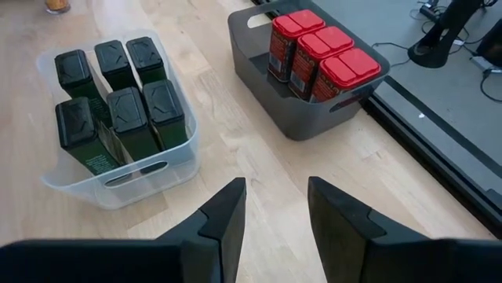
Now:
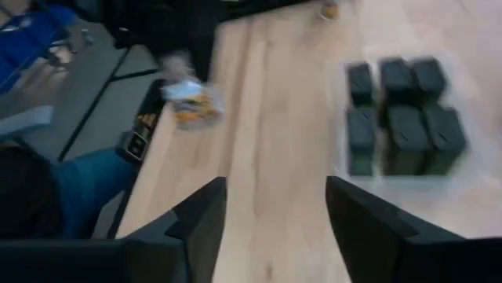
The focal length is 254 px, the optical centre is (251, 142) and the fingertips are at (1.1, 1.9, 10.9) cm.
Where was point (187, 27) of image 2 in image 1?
out of view
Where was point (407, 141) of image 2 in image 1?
[127, 122]
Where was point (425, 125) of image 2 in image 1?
[144, 102]
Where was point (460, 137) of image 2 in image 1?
[174, 105]
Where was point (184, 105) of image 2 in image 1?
out of view
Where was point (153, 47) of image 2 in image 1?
out of view
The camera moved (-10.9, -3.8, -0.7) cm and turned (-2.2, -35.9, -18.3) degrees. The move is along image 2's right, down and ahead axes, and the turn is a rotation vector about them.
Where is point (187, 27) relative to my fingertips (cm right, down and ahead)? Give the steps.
Match in image 1: out of view, so can't triangulate
Depth by eye ≈ 17.2 cm
Right of the camera = (x - centre x) · depth / focal length = (187 - 251) · 17.2 / 254 = -4.3 cm
Down from the camera = (y - centre y) · depth / focal length = (27 - 142) · 17.2 / 254 = -7.8 cm
Offset = (right, down, depth) - fingertips = (-4.3, -7.8, 17.2) - (1.1, 1.9, 10.9) = (-5.4, -9.7, 6.3) cm
Would the fingertips close on that exact spot? no
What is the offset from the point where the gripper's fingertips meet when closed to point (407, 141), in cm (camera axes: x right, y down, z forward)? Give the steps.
Match in image 1: (127, 122)
Lens distortion: small
Without the rotation = (127, 122) rotated by (2.2, 35.9, 18.3) degrees = (306, 104)
Shift in x = 306 - 407 = -101 px
Pixels from centre = 306 - 251 = 55 px
Depth = (focal length · move right - pixels from centre · move ahead) / shift = (254 · (-10.9) - 55 · (-0.7)) / (-101) = (-2768.6 - (-38.5)) / (-101) = -2730.1 / (-101) = 27.0 cm
Right of the camera ≈ 16.7 cm
Down from the camera ≈ 0.0 cm
Offset = (right, down, depth) - fingertips = (16.7, 0.0, 27.0) - (1.1, 1.9, 10.9) = (15.6, -1.9, 16.1) cm
Would the fingertips close on that exact spot? no
